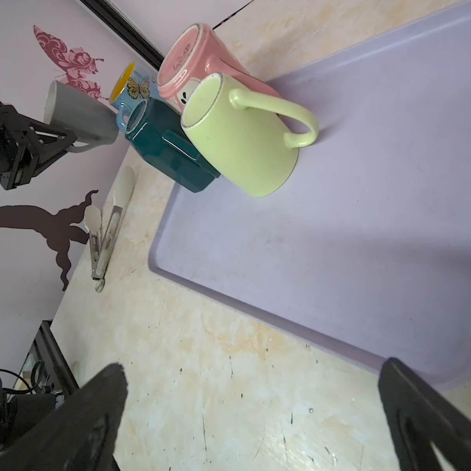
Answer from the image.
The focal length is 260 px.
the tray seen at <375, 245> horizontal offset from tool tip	right by 9.1 cm
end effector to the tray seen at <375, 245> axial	11.0 cm
